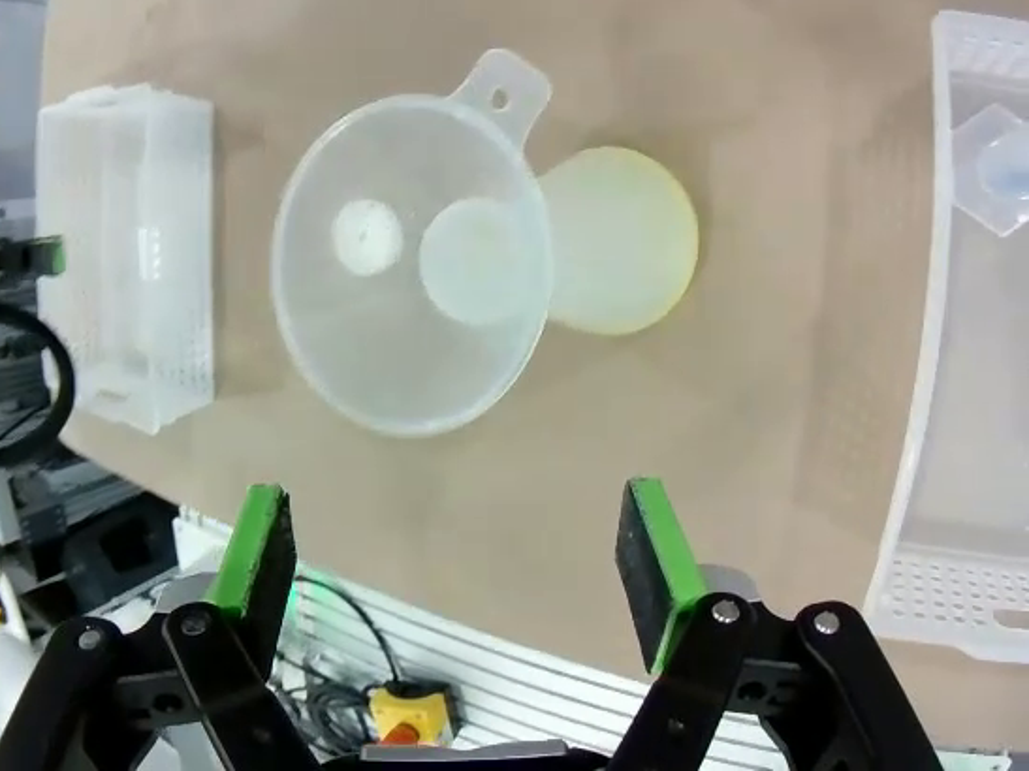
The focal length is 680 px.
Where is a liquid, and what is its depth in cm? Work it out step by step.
Position in the image: (636, 243)
Endpoints: (614, 148), (629, 333)
Size in pixels = sqrt((629 - 614)^2 + (333 - 148)^2) = 186 px
Actual size: about 10.4 cm
Distance from the camera = focal length * actual size / size in pixels = 680 * 10.4 / 186 = 38.0 cm
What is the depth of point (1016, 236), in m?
0.254
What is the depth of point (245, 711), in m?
0.085
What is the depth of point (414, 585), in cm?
51.0
